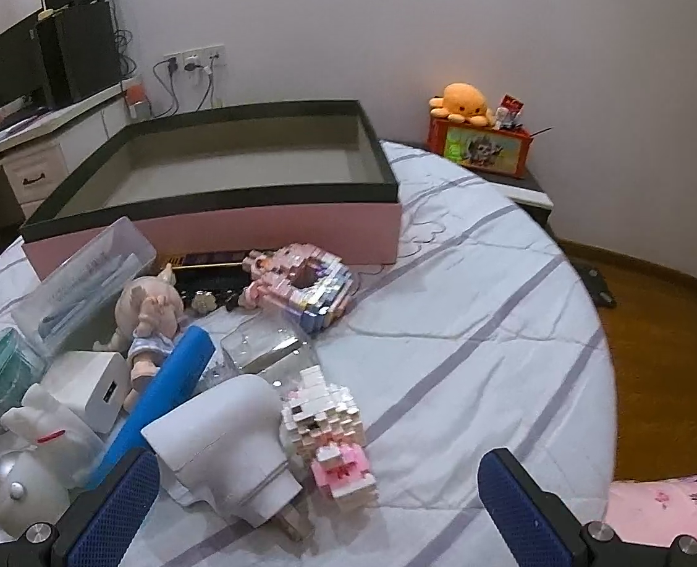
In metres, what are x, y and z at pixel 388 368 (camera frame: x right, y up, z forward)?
(0.021, -0.043, 0.191)

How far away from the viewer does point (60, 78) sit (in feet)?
2.848

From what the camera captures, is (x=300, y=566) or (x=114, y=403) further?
(x=114, y=403)

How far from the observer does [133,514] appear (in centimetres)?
7.5

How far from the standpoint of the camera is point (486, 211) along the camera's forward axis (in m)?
0.322

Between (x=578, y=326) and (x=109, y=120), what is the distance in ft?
4.703

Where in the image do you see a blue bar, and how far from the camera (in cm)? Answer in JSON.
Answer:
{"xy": [165, 396], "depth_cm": 14.6}

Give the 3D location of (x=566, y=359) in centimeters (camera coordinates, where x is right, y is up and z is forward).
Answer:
(13.2, -4.0, 19.9)

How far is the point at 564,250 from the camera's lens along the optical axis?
60.91 inches

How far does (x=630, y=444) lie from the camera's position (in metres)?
0.854

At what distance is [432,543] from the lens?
122 millimetres

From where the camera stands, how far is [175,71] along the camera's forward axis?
46.62 inches

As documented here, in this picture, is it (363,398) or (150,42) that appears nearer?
(363,398)

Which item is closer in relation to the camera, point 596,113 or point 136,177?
point 136,177

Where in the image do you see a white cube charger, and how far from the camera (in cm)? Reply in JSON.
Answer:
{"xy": [92, 384], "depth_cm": 15.0}

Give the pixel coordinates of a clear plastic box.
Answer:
[89, 285]

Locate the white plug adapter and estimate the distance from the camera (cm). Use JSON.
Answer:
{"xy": [231, 452], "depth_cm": 11.7}

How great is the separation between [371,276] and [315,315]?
0.060 m

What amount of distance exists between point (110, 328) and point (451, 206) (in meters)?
0.281

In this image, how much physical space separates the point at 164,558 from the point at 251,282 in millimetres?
162

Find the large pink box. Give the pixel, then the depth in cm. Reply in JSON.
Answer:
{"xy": [225, 217], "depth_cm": 22.6}

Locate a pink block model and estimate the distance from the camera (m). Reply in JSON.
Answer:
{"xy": [303, 282], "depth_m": 0.215}

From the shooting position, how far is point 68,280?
0.169 meters
